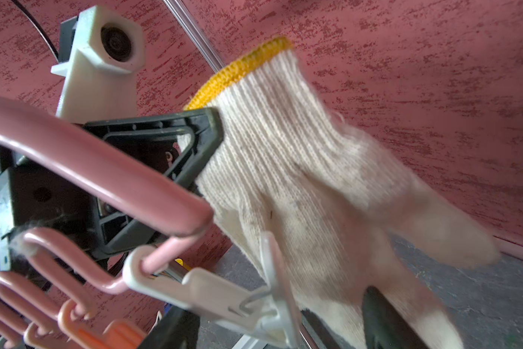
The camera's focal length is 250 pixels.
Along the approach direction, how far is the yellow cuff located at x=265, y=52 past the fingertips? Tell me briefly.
4.8 cm along the approach axis.
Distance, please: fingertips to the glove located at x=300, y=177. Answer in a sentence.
The gap is 4.6 cm.
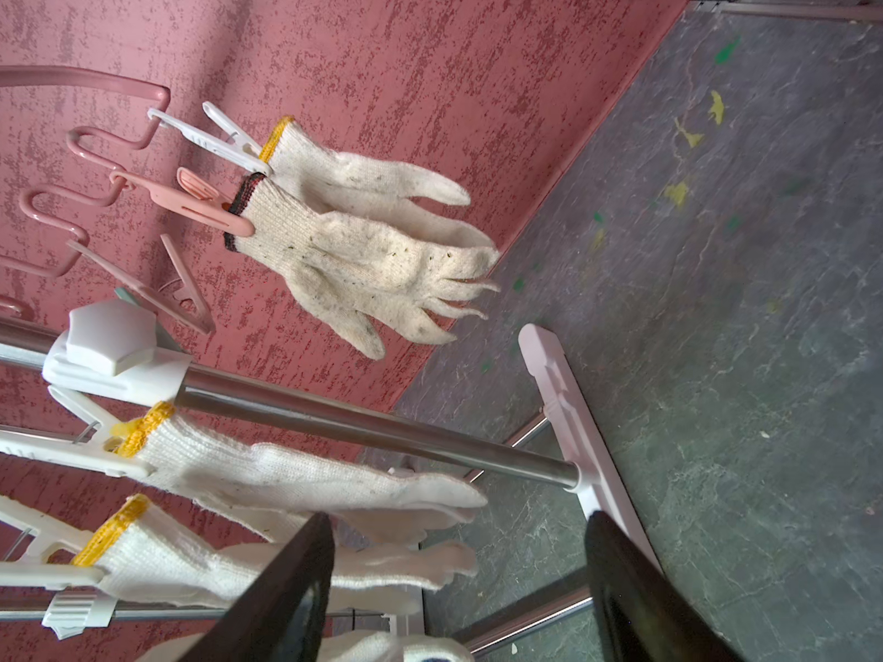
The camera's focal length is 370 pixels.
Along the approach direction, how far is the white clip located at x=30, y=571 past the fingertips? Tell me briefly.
2.6 cm along the approach axis.
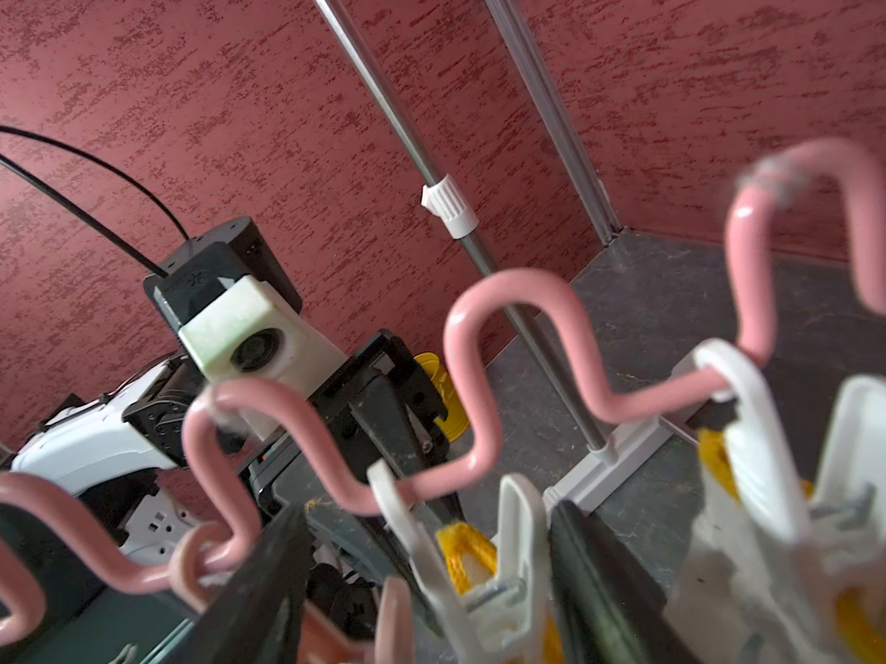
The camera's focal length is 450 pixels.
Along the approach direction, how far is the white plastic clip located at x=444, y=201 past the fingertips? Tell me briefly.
31.5 cm along the approach axis.
